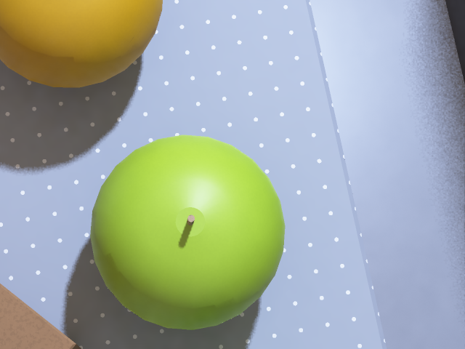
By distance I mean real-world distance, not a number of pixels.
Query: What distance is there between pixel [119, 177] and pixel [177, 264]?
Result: About 1.6 inches
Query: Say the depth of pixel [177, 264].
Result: About 21.8 inches
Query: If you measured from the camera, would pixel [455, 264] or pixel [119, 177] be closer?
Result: Pixel [119, 177]
